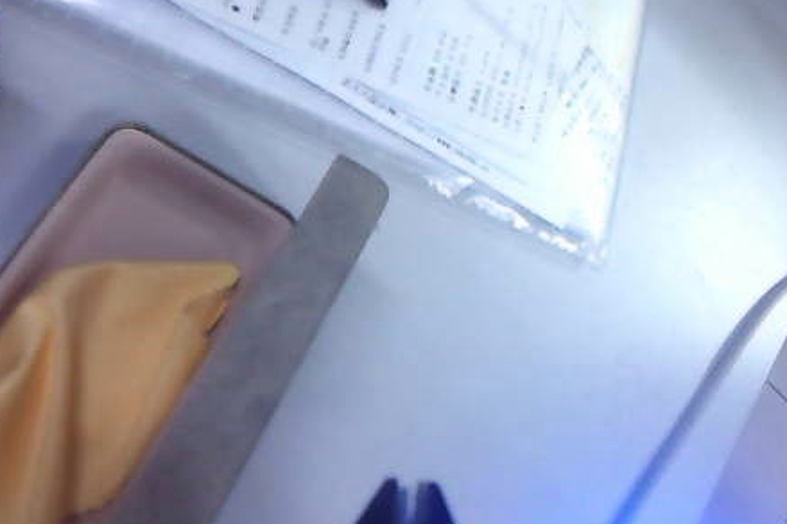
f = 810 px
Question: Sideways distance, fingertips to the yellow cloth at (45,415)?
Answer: left by 4.3in

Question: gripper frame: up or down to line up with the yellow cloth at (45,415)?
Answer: down

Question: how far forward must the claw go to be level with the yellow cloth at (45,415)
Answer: 3.6in

